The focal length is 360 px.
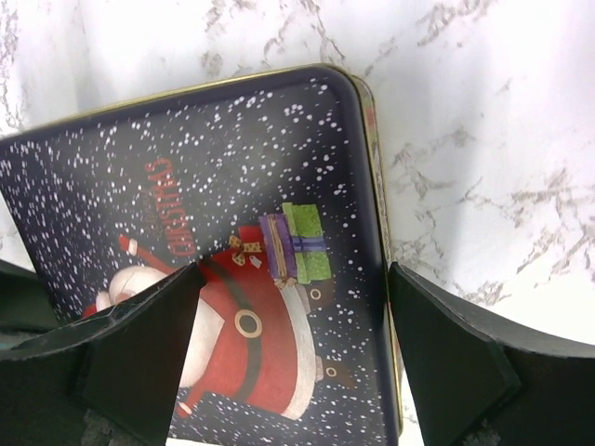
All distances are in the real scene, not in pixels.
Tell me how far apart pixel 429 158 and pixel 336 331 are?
0.323ft

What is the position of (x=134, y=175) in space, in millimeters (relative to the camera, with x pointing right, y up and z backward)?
(-67, 20, -150)

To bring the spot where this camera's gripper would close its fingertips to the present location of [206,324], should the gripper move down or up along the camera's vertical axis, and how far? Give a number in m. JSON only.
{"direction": "down", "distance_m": 0.024}

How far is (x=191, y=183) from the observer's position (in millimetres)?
141

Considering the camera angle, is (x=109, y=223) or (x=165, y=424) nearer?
(x=165, y=424)

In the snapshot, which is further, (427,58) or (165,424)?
(427,58)

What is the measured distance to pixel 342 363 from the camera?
144mm

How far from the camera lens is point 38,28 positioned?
0.218 meters

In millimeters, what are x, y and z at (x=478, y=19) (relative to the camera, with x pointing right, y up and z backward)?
(81, 90, -159)

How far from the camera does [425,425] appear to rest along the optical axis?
0.352 ft

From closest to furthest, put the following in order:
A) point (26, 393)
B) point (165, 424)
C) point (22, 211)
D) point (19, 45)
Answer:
1. point (26, 393)
2. point (165, 424)
3. point (22, 211)
4. point (19, 45)

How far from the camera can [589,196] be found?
0.545 ft

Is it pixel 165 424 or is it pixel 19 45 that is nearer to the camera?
pixel 165 424

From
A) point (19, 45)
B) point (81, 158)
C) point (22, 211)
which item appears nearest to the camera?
point (81, 158)

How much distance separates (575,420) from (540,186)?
5.72 inches

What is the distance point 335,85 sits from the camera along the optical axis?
0.381 ft

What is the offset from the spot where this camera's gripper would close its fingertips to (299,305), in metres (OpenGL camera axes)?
(0.004, -0.011, 0.007)

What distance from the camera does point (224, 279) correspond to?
0.491 feet

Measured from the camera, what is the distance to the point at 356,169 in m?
0.121

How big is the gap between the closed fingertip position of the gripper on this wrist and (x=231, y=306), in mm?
29

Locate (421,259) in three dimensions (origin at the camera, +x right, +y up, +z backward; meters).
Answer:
(0.068, -0.019, -0.195)

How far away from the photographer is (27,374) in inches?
2.15

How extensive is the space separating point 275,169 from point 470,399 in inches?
3.48

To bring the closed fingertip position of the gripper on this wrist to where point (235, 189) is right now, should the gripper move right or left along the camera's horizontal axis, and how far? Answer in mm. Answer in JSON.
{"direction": "left", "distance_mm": 20}

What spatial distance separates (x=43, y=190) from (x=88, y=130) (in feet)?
0.145

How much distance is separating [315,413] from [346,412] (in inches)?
0.54

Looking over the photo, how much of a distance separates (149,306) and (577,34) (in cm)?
19.6
